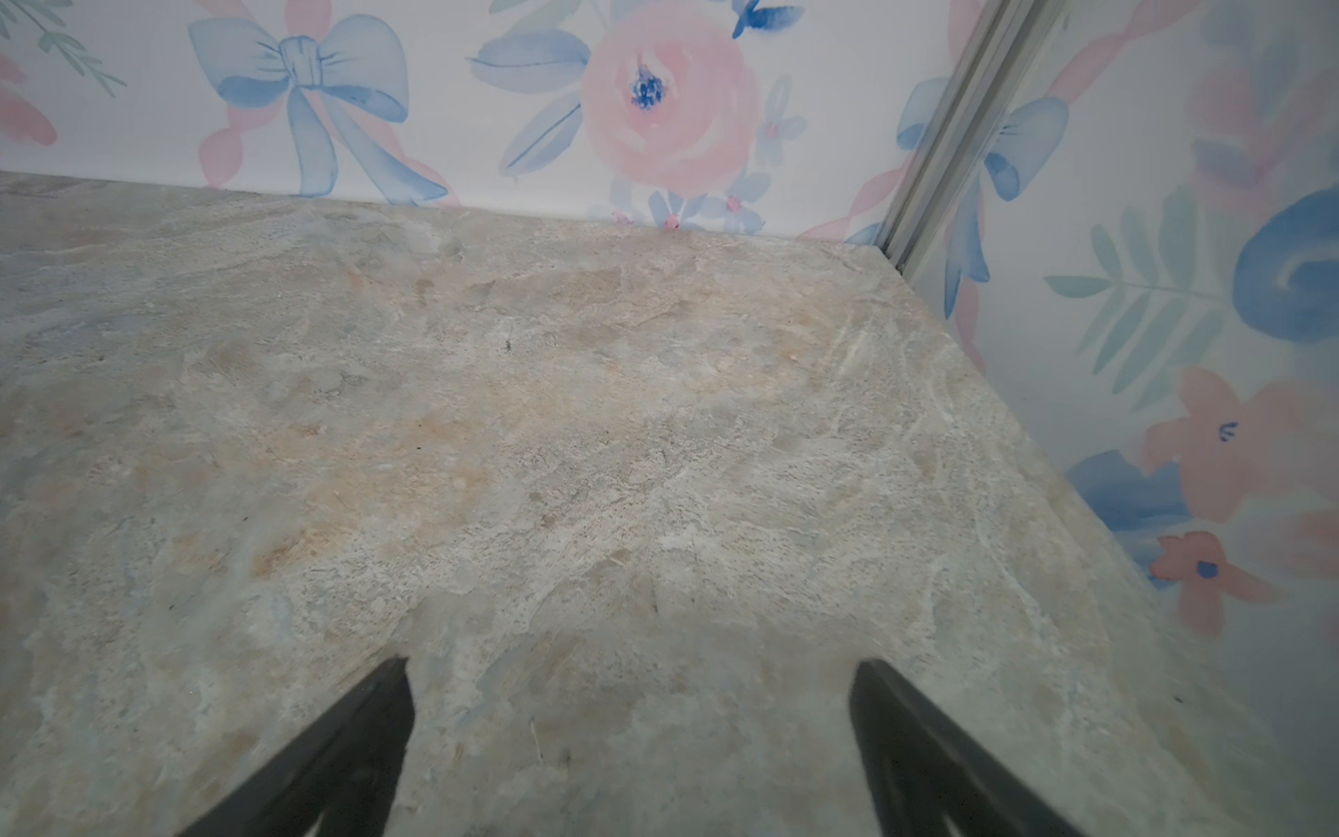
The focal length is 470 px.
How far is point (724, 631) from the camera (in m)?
0.184
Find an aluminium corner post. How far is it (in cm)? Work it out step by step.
Position in the image: (942, 130)
Opposite edges: (935, 111), (991, 142)
Span in the image = √((991 - 935)² + (142 - 111)²) = 64 px
Actual span ≈ 5.0 cm
Distance from the camera = focal length × actual span / span in the image = 470 × 5.0 / 64 = 36.7 cm
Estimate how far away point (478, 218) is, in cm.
37.6
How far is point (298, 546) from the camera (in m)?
0.184
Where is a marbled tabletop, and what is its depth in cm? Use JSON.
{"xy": [580, 434], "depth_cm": 24.0}
